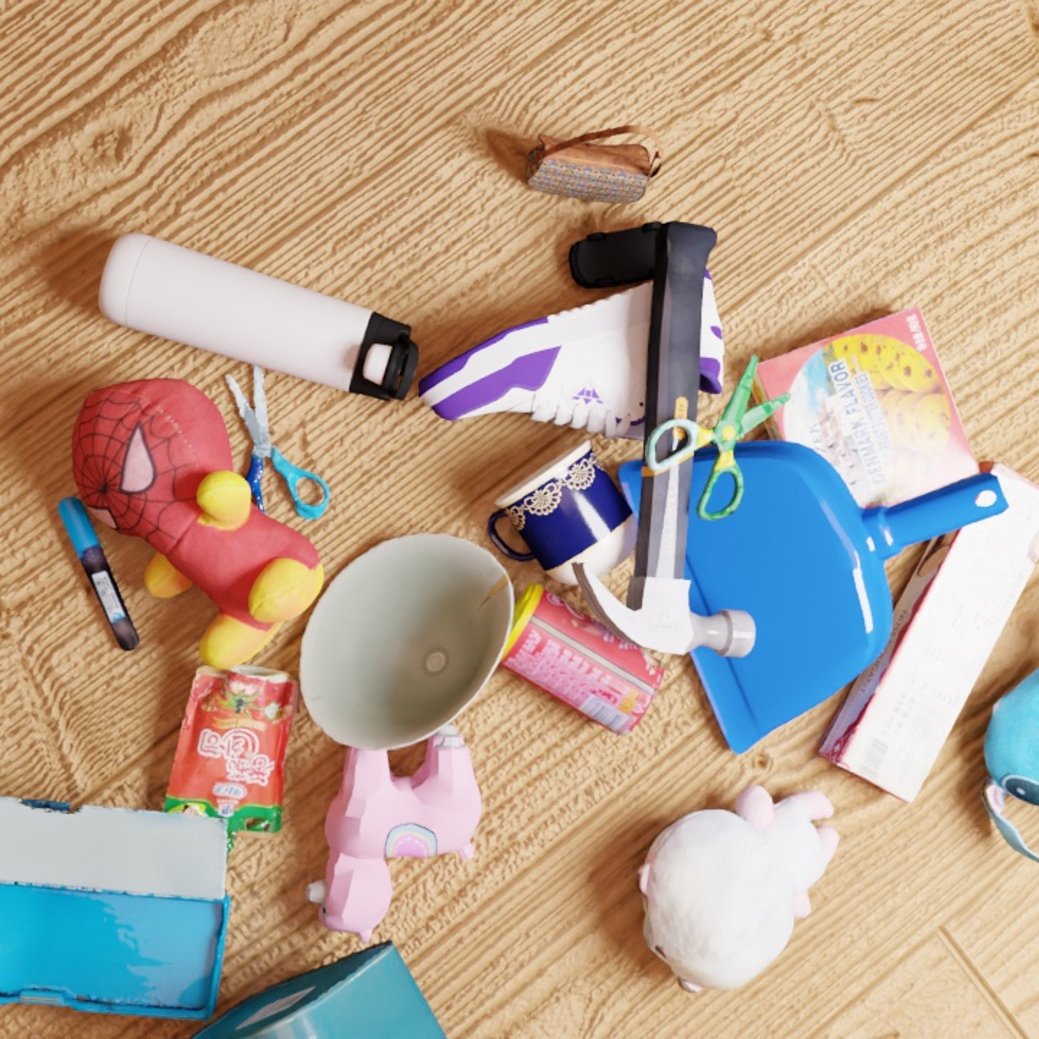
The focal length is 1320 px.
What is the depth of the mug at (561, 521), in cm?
100.4
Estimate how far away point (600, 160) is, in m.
0.93
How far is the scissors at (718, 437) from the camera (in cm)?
94.9
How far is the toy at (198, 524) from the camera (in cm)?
94.7
